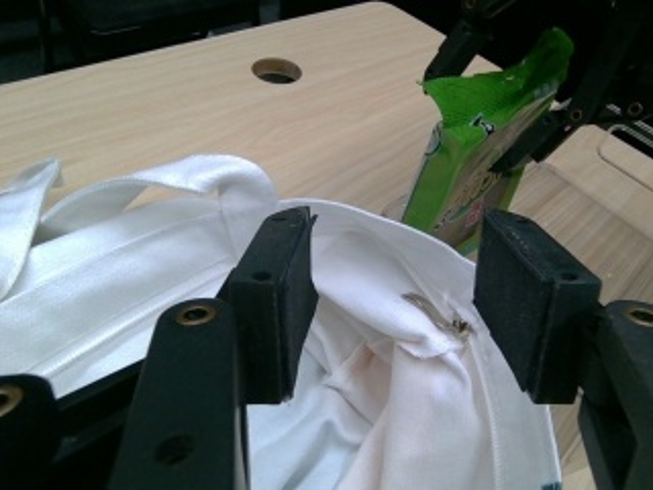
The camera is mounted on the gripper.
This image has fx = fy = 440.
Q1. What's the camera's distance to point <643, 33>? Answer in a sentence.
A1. Point <643, 33> sits about 15.6 cm away.

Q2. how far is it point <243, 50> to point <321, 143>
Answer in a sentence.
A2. The distance is about 16.3 cm.

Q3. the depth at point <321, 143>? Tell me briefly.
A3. Around 38.4 cm.

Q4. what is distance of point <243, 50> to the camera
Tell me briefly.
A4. Maybe 46.7 cm.

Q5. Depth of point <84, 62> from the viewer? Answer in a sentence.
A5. Its depth is about 91.5 cm.

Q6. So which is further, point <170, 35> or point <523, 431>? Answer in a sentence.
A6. Point <170, 35> is the more distant one.

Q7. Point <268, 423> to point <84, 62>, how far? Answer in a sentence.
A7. I'd say 94.1 cm.

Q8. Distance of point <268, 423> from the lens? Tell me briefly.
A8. About 21.8 cm.

